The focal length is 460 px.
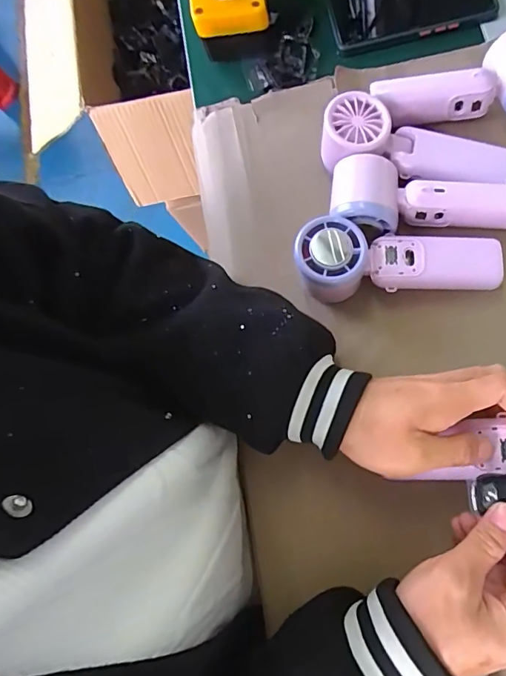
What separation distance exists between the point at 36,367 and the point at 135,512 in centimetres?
9.0

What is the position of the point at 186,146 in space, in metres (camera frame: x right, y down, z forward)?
(-0.088, -0.312, 0.786)

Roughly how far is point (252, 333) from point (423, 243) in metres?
0.155

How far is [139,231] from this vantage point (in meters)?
0.374

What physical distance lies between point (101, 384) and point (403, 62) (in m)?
0.392

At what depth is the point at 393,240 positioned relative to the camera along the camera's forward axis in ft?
1.137

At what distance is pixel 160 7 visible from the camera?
912mm

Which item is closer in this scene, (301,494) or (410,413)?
(410,413)

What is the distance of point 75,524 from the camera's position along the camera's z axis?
22.1 centimetres

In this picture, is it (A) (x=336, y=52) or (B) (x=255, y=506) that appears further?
(A) (x=336, y=52)

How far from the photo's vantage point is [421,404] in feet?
0.891

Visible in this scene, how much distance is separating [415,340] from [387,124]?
0.178m

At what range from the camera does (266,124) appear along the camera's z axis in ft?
1.445

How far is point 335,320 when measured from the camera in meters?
0.383

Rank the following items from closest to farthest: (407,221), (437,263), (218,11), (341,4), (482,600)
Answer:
1. (482,600)
2. (437,263)
3. (407,221)
4. (218,11)
5. (341,4)

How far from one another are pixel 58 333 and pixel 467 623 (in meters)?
0.278

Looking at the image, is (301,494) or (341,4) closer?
(301,494)

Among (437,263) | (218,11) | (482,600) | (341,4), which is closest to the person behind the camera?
(482,600)

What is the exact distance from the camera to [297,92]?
0.428m

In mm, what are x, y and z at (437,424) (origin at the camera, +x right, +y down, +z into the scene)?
(122, 55, 275)

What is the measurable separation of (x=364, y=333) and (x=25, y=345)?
23.5 cm

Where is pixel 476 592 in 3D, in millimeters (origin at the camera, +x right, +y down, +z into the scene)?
(132, 147, 244)

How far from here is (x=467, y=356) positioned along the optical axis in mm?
346
